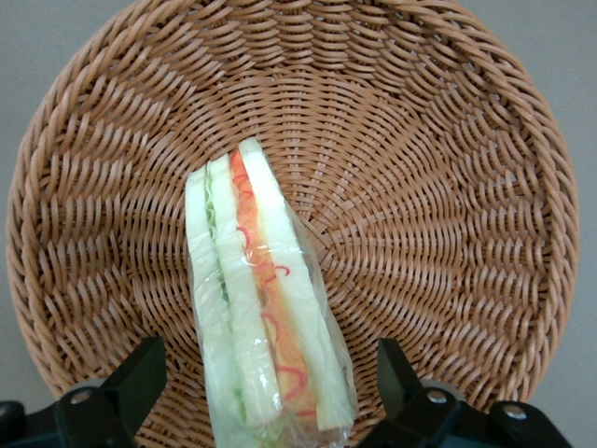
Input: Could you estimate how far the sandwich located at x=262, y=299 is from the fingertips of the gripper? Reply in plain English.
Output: Looks like 0.034 meters.
